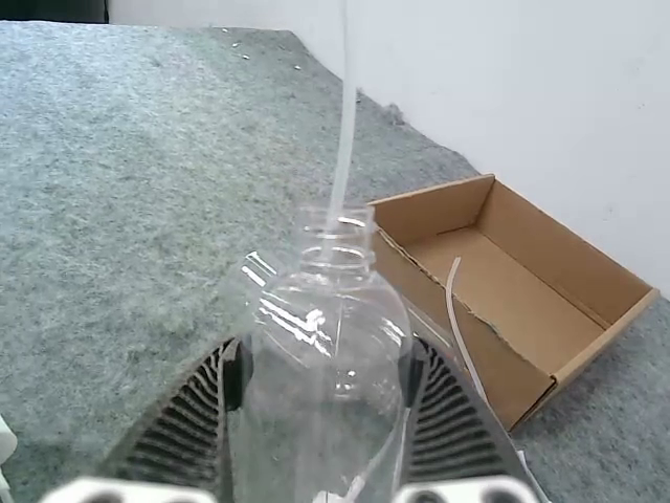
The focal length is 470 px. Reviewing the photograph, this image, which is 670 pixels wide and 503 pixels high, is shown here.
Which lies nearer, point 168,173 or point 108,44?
point 168,173

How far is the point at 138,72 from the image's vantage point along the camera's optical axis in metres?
0.48

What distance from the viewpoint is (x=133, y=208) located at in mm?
323

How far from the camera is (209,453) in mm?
87

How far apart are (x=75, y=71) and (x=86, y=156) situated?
15.2 centimetres

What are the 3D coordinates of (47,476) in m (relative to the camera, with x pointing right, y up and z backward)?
(-0.119, -0.090, -0.188)

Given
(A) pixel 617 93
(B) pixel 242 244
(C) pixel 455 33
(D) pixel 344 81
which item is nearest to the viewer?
(B) pixel 242 244

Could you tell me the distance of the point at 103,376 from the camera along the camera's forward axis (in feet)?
0.74

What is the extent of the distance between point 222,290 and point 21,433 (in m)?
0.12

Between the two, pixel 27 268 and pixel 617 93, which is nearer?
pixel 27 268

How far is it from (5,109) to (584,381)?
47.2 cm

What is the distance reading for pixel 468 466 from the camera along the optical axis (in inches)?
3.30

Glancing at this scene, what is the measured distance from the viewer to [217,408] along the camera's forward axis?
0.325 feet

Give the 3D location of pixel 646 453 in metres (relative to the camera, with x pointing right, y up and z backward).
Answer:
(0.179, -0.120, -0.280)

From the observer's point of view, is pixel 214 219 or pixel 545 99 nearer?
pixel 214 219

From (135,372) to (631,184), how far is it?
0.42 m

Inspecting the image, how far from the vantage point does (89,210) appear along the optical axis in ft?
1.02

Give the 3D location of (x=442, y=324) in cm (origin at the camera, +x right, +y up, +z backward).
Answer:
(5.6, -4.2, -27.5)

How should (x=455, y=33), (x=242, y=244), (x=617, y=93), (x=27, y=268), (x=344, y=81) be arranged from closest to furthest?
(x=27, y=268) → (x=242, y=244) → (x=617, y=93) → (x=455, y=33) → (x=344, y=81)

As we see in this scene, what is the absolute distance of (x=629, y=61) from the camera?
1.294ft

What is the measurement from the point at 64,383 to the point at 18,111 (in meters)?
0.26

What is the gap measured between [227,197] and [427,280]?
17.3 centimetres

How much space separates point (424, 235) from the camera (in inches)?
15.07
